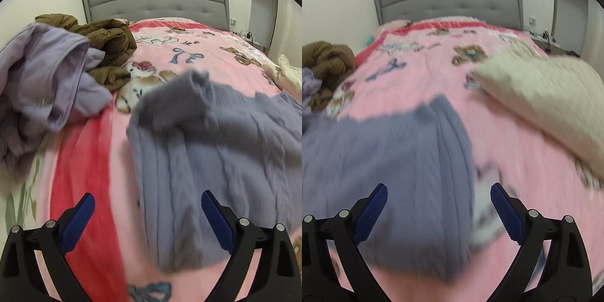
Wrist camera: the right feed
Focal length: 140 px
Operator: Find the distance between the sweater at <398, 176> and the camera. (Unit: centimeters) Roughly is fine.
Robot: 19 cm.
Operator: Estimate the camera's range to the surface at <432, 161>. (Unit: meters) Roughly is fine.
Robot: 0.21 m.
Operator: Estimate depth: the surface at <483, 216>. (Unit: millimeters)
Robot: 194 mm.
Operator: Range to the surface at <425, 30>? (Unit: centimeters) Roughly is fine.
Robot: 78 cm.
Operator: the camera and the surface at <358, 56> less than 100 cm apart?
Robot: Yep.
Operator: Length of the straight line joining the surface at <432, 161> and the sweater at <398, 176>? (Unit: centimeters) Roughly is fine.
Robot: 5 cm.
